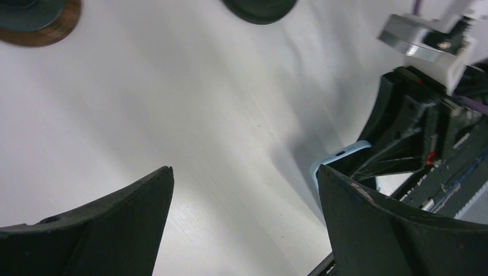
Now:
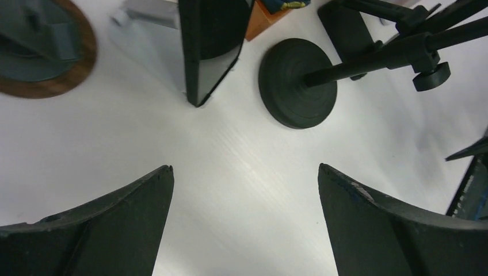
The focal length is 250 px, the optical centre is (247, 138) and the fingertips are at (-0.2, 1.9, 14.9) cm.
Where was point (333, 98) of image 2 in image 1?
[293, 1]
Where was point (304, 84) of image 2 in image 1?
out of view
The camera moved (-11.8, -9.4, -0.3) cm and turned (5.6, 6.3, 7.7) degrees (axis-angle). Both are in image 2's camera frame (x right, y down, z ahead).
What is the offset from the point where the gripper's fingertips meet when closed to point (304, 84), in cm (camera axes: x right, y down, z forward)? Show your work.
In image 1: out of view, so can't triangulate
Depth ≈ 29.6 cm
Right of the camera = (x - centre x) · depth / focal length = (304 - 247) · 29.6 / 250 = 6.7 cm
Down from the camera = (y - centre y) · depth / focal length = (84 - 138) · 29.6 / 250 = -6.4 cm
From the fingertips = (right, down, depth) - fingertips = (6.7, -6.4, 29.6) - (-0.2, 1.9, 14.9) = (6.9, -8.3, 14.7) cm
Between the fingers? no
